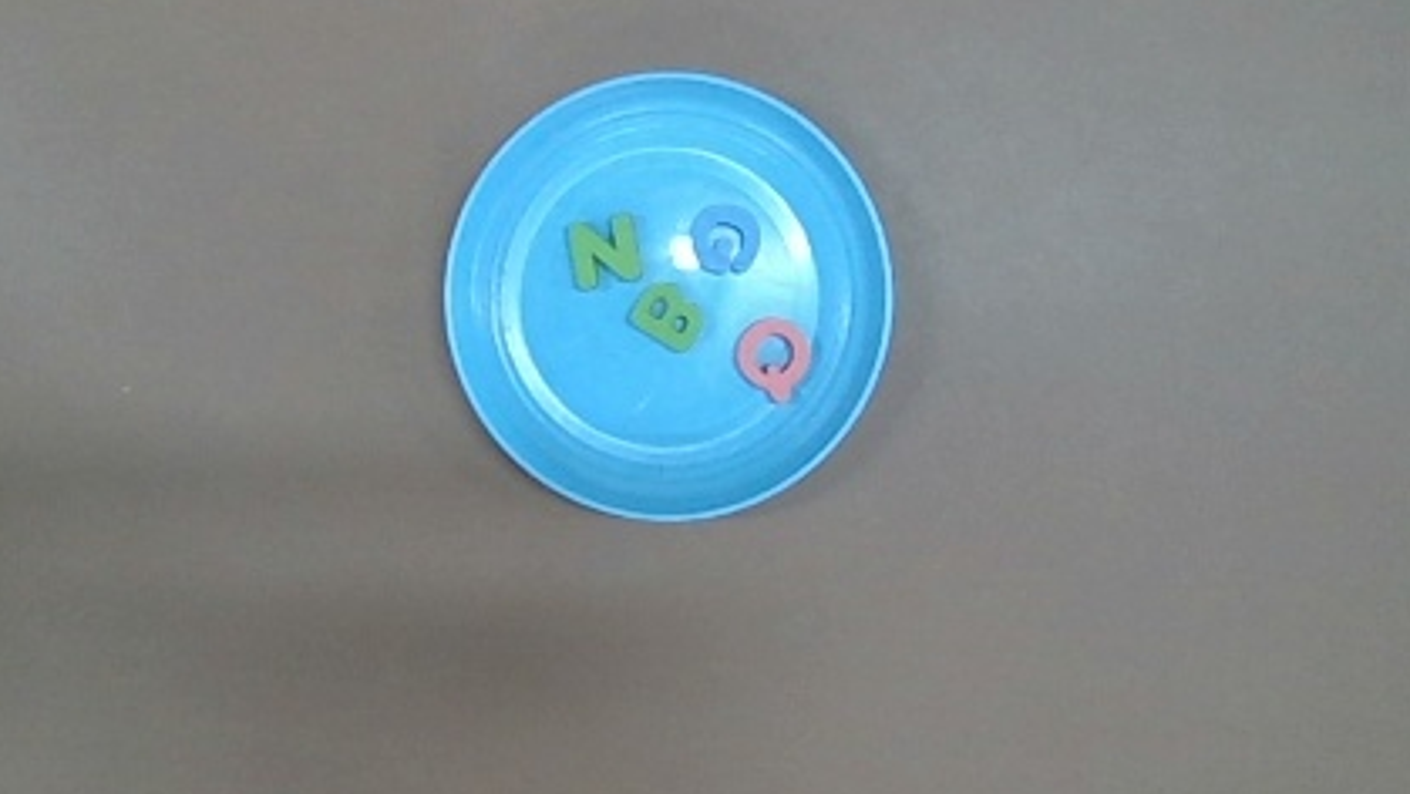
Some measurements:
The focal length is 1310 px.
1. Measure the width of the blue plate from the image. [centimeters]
20.0 centimeters.
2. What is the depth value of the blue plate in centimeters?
59.8 centimeters.
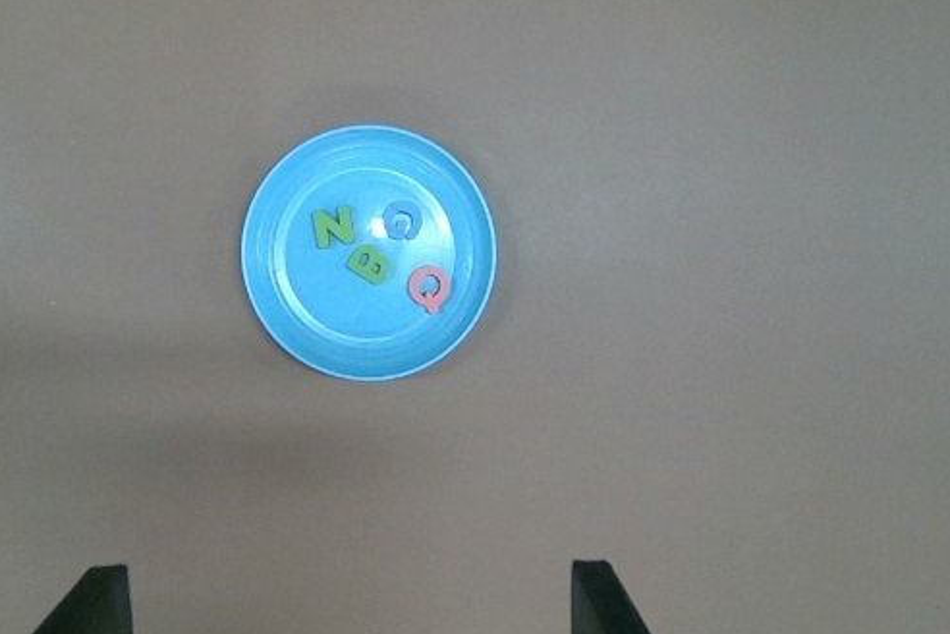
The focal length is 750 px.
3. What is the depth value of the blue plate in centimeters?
59.9 centimeters.
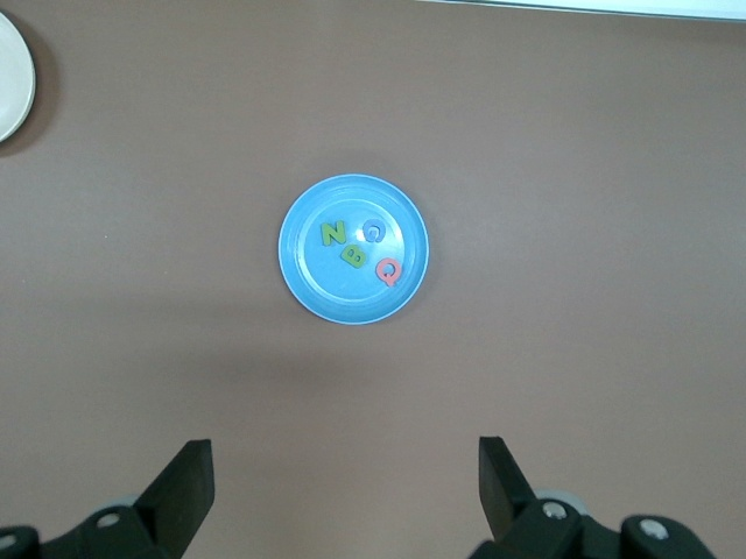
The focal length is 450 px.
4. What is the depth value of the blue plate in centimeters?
61.5 centimeters.
